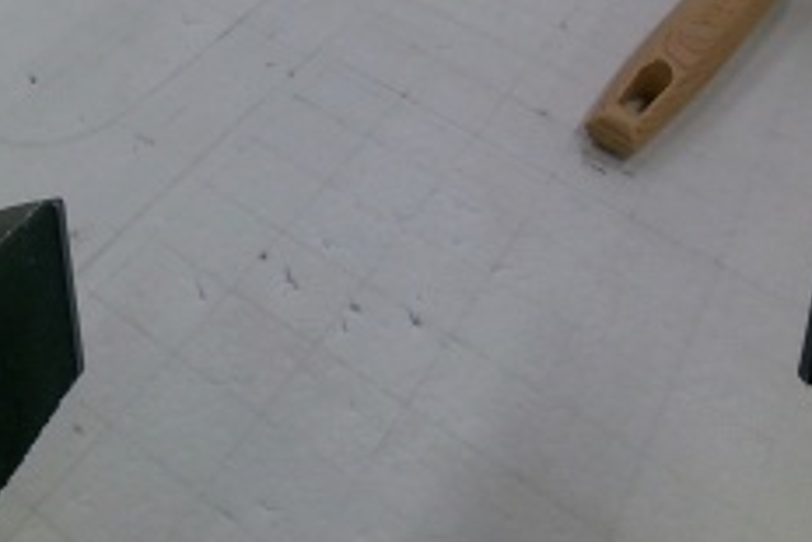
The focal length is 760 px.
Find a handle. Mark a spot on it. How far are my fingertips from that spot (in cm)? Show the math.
Where the fingertips would meet: pixel (429, 239), depth: about 11.4 cm
Handle: pixel (705, 26), depth: about 23.0 cm
Ahead = object depth - fingertip depth = 23.0 - 11.4 = 11.6 cm
Right of the fingertips: about 9.4 cm
Down from the fingertips: about -5.7 cm
Straight-line distance = sqrt(ahead^2 + right^2 + down^2) = sqrt(11.6^2 + 9.4^2 + (-5.7)^2) = 16.0 cm
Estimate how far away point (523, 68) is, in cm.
23.6
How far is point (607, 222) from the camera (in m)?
0.201
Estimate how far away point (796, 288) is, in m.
0.195
